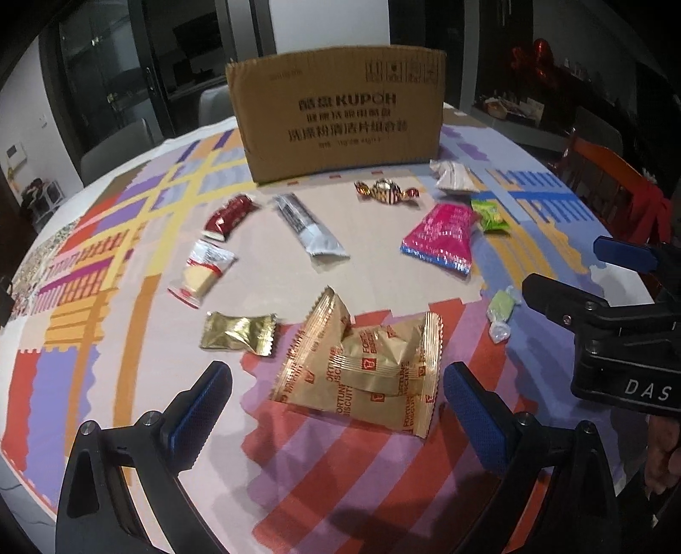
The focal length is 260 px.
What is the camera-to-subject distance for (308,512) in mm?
101

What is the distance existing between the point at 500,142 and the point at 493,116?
1.965 m

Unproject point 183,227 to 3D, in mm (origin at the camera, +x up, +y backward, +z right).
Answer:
(71, -257, -176)

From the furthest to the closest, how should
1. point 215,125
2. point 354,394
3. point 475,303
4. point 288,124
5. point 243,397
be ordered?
point 215,125 → point 288,124 → point 475,303 → point 243,397 → point 354,394

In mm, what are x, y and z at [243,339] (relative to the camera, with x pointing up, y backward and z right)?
(-32, -159, -60)

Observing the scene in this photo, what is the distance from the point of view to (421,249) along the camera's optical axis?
0.192m

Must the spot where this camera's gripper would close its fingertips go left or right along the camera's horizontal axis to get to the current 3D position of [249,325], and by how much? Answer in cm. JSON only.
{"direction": "left", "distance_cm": 5.8}

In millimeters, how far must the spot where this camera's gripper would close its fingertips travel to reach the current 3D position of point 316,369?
13

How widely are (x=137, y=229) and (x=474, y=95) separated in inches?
108.21

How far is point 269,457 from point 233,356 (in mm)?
71

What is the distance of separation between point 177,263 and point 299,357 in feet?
0.577

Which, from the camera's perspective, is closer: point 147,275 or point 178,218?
point 147,275

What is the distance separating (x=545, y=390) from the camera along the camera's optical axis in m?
0.125

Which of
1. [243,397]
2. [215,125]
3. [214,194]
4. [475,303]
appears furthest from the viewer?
[215,125]

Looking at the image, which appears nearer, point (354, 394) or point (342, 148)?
point (354, 394)

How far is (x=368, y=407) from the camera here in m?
0.118

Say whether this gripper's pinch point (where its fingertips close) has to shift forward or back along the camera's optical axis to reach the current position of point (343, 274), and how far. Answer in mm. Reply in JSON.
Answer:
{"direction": "forward", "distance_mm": 66}

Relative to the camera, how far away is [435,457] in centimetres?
11.4

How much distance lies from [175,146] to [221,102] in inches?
7.67

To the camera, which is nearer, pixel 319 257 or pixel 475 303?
pixel 475 303

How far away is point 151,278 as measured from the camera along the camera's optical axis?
0.214 metres

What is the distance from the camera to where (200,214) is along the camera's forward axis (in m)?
0.270

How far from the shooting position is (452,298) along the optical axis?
0.175 m

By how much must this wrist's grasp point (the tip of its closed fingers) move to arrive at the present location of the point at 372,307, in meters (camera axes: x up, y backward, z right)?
(0.023, -0.046, 0.024)

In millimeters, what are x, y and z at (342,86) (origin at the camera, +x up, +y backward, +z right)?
(204, -205, 5)

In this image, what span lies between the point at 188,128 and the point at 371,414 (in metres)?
3.793

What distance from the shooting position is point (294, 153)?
0.858ft
